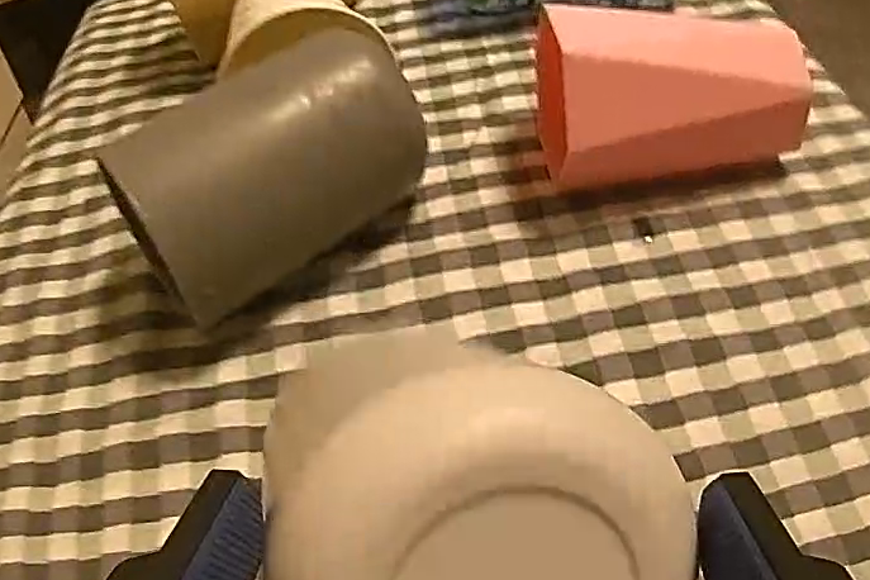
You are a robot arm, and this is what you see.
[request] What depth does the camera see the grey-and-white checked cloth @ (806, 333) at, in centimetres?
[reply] The grey-and-white checked cloth @ (806, 333) sits 24.2 centimetres from the camera.
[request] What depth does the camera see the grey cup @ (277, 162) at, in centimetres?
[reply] The grey cup @ (277, 162) sits 23.8 centimetres from the camera.
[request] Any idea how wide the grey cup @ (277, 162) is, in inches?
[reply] The grey cup @ (277, 162) is roughly 2.7 inches across.
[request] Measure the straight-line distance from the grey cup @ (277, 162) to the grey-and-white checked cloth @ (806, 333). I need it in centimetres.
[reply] The grey cup @ (277, 162) and the grey-and-white checked cloth @ (806, 333) sit about 18.0 centimetres from each other.
